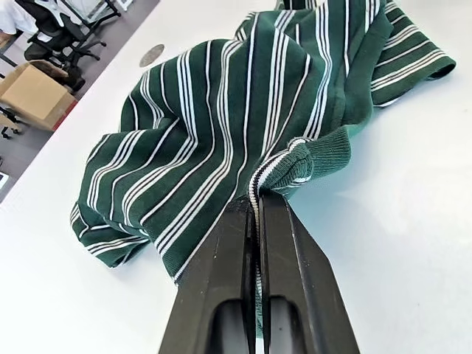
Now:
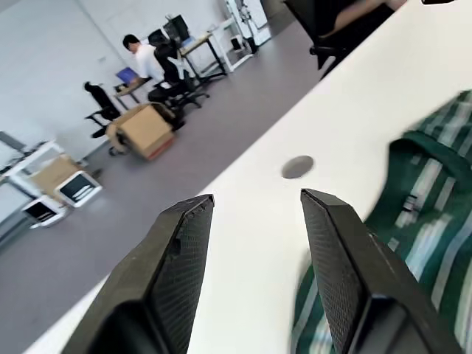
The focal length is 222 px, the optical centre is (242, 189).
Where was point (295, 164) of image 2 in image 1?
[151, 54]
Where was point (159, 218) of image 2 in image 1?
on the gripper
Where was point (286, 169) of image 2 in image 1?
[146, 60]
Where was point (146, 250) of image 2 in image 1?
on the gripper
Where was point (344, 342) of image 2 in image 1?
on the gripper
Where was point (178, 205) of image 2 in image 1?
on the gripper
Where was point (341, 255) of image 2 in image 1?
on the gripper
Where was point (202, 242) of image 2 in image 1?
on the gripper
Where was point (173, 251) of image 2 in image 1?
on the gripper
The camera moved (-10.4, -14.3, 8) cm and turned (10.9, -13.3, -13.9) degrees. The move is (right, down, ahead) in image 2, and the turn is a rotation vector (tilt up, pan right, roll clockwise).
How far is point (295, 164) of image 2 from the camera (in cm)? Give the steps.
In image 1: (151, 54)
Lens distortion: small
With the camera's turn undone = (151, 54) rotated by (-10.9, 13.3, 13.9) degrees = (237, 102)
Parallax in y = 102 - 164 = -62 px
Pixels from centre = 102 - 189 = -87 px
Depth = (focal length * move down - pixels from centre * move ahead) / parallax = (222 * (-14.3) - (-87) * 8) / (-62) = (-3174.6 - (-696)) / (-62) = -2478.6 / (-62) = 40.0 cm
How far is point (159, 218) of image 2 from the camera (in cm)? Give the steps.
In image 1: it moves with the camera, so can't triangulate
Depth by eye ~ 7.2 cm
